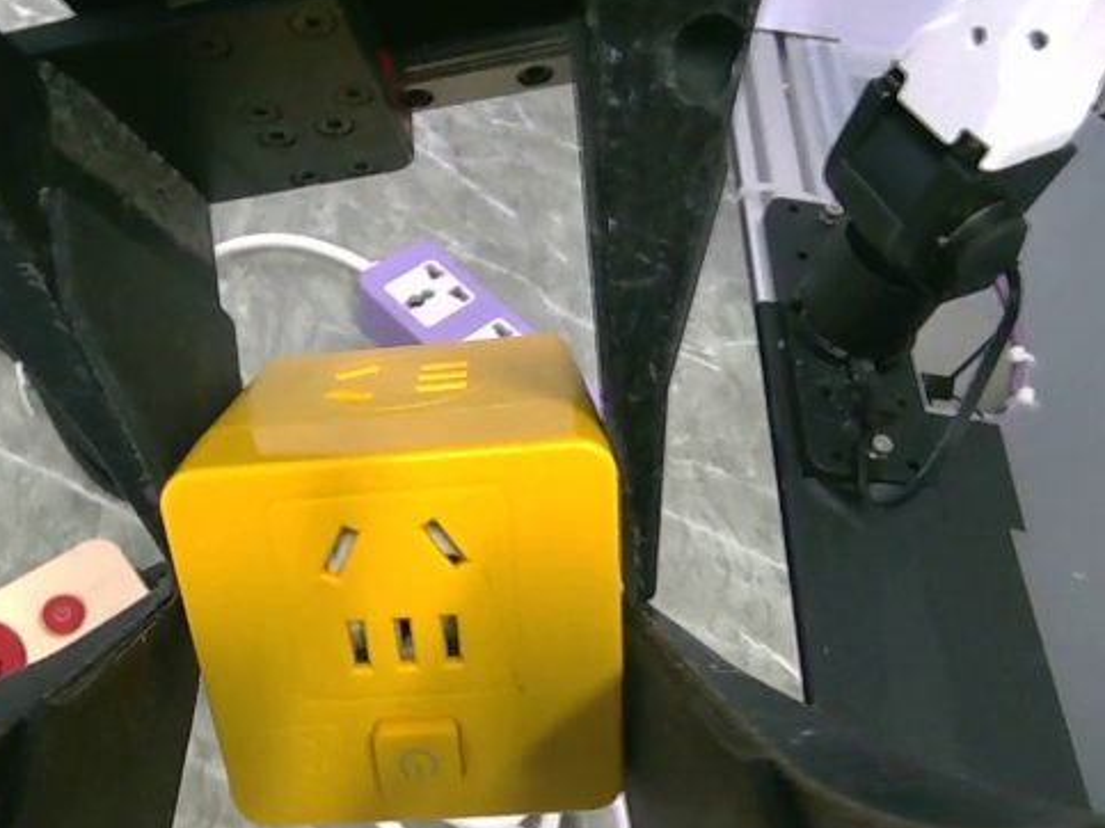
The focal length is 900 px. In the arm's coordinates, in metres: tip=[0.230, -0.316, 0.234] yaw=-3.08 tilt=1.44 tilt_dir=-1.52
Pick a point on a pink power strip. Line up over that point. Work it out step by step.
Pink power strip: pixel (90, 584)
Going straight down, the gripper lands at: (409, 610)
Error right in the image ~ -0.120 m
Error up in the image ~ 0.092 m
Image right, in the arm's axes = (cos(yaw), sin(yaw)) = (cos(-3.08), sin(-3.08)) = (-0.998, -0.062)
Image up, in the arm's axes = (-sin(yaw), cos(yaw)) = (0.062, -0.998)
Move = error right * image right + error up * image up = -0.120 * (-0.998, -0.062) + 0.092 * (0.062, -0.998) = (0.125, -0.084) m
Target = tip + move = (0.230, -0.316) + (0.125, -0.084) = (0.355, -0.400) m
Distance to move = sqrt(0.125**2 + (-0.084)**2) = 0.151 m
Already lined up (within 0.02 m)? 0.151 >= 0.02, so no
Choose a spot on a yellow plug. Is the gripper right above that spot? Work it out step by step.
Yellow plug: pixel (390, 522)
Going straight down, the gripper lands at: (409, 610)
Error right in the image ~ -0.004 m
Error up in the image ~ -0.006 m, ignoring height (the point only appears above the landing spot because of the viewpoint)
Image right, in the arm's axes = (cos(yaw), sin(yaw)) = (cos(-3.08), sin(-3.08)) = (-0.998, -0.062)
Image up, in the arm's axes = (-sin(yaw), cos(yaw)) = (0.062, -0.998)
Move = error right * image right + error up * image up = -0.004 * (-0.998, -0.062) + (-0.006) * (0.062, -0.998) = (0.004, 0.006) m
Target = tip + move = (0.230, -0.316) + (0.004, 0.006) = (0.234, -0.310) m
Distance to move = sqrt(0.004**2 + 0.006**2) = 0.007 m
Lined up (within 0.02 m)? 0.007 < 0.02, so yes
